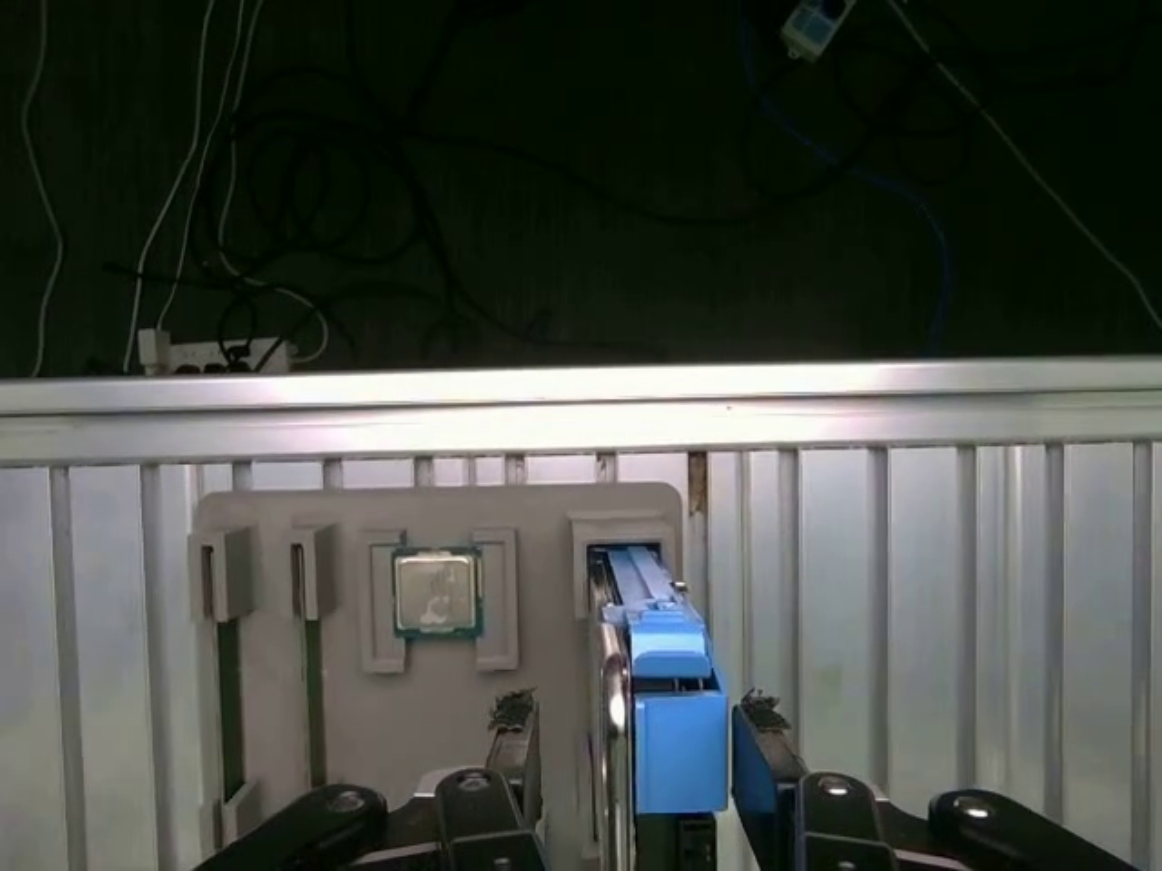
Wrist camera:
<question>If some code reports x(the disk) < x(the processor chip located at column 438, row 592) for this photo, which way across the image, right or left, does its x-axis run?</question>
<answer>left</answer>
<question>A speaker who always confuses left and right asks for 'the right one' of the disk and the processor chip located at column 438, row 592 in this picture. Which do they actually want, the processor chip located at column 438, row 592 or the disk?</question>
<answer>the processor chip</answer>
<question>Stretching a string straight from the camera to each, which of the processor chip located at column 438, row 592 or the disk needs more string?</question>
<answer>the processor chip</answer>
